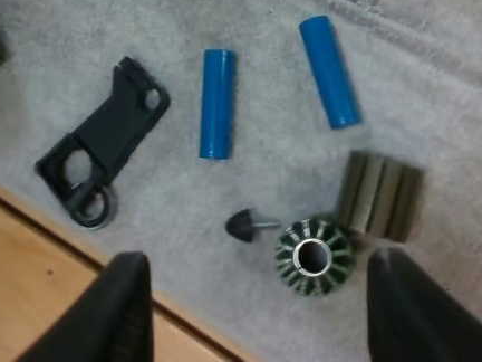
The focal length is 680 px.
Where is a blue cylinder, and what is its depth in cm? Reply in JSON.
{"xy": [337, 94], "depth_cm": 38.2}
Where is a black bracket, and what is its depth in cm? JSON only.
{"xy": [111, 133], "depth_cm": 41.4}
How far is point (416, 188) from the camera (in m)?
0.354
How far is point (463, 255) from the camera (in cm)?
36.9
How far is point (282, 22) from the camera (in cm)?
40.8
